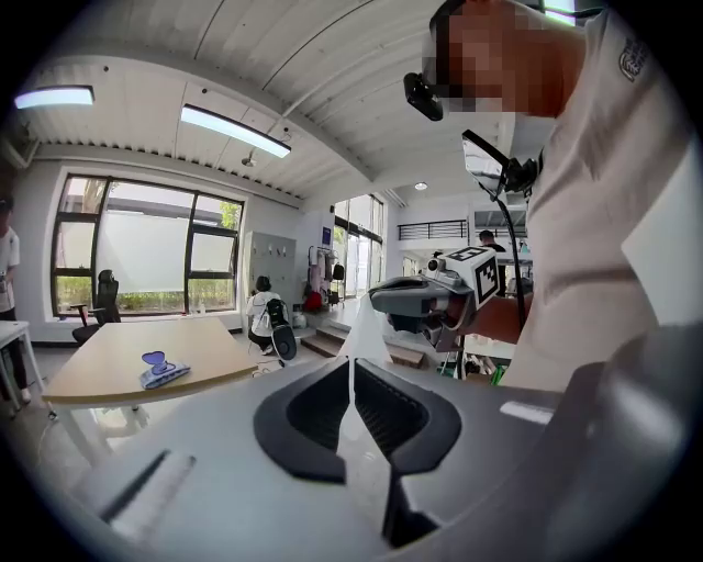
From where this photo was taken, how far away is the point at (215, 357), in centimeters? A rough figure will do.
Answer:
67
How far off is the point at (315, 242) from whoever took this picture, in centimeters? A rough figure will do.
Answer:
437
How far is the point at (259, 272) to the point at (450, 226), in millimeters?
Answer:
7914
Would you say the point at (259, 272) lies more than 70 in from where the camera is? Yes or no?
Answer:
Yes.
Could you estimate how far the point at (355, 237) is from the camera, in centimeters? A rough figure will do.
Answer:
622
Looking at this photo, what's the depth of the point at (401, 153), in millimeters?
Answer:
2003
